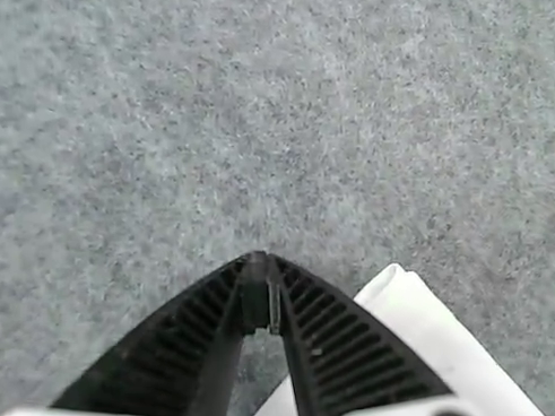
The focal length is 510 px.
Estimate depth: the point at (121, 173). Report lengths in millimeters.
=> 143 mm
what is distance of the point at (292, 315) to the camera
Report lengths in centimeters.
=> 10.6 cm
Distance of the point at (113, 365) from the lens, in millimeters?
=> 89 mm
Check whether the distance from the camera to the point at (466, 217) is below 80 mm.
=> Nope
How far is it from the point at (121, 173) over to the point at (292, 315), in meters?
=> 0.067 m
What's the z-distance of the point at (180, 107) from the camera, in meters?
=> 0.148 m
